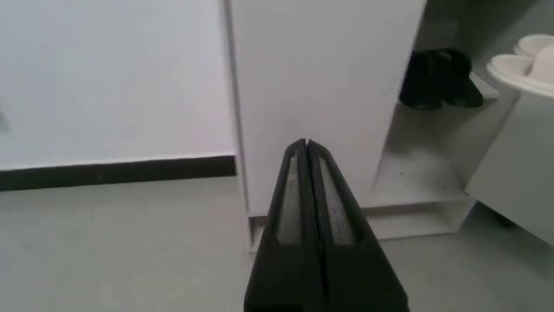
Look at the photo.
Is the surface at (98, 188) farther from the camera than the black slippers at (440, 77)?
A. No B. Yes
B. Yes
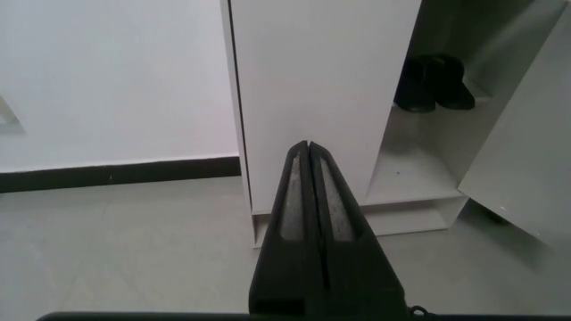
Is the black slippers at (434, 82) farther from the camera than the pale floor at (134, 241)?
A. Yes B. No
B. No
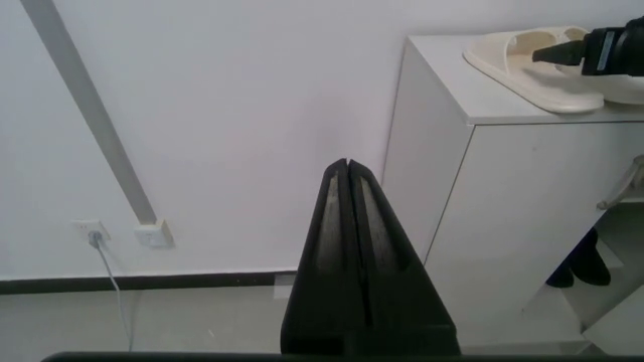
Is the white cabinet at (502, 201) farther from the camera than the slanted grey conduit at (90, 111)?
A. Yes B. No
B. No
